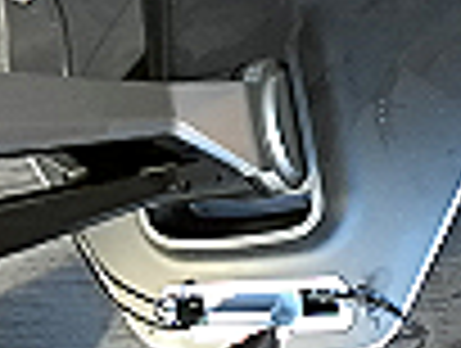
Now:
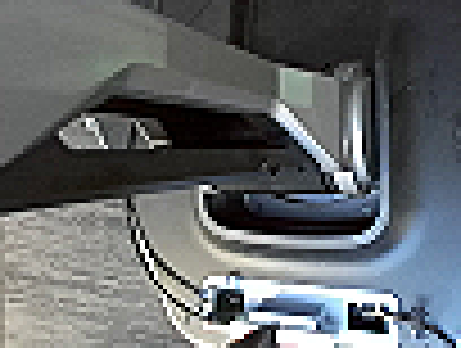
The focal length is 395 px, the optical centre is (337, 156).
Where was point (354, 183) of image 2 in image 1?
[281, 179]
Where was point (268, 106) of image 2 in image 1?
[168, 125]
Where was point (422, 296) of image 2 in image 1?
[366, 273]
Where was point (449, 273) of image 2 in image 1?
[388, 248]
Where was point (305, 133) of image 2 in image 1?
[213, 144]
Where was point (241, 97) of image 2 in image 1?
[129, 124]
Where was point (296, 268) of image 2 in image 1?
[246, 266]
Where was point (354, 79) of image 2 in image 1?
[265, 78]
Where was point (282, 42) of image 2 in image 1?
[201, 44]
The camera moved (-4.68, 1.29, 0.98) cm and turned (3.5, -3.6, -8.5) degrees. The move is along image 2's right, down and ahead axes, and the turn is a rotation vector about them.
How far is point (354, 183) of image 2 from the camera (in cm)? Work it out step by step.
Match in image 1: (281, 179)
Lens distortion: small
With the camera's turn undone = (281, 179) rotated by (-3.5, 3.6, 8.5) degrees = (301, 196)
Shift in x = 301 − 354 = -53 px
Pixels from centre = 301 − 337 = -36 px
Depth = (focal length × move right − pixels from centre × move ahead) ÷ shift = (395 × (-4.68) − (-36) × 0.98) ÷ (-53) = (-1848.6 − (-35.28)) ÷ (-53) = -1813.32 ÷ (-53) = 34.2 cm
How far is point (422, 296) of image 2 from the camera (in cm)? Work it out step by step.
Match in image 1: (366, 273)
Lens distortion: small
With the camera's turn undone = (366, 273) rotated by (-3.5, 3.6, 8.5) degrees = (372, 305)
Shift in x = 372 − 422 = -50 px
Pixels from centre = 372 − 337 = 35 px
Depth = (focal length × move right − pixels from centre × move ahead) ÷ shift = (395 × (-4.68) − 35 × 0.98) ÷ (-50) = (-1848.6 − 34.3) ÷ (-50) = -1882.9 ÷ (-50) = 37.7 cm
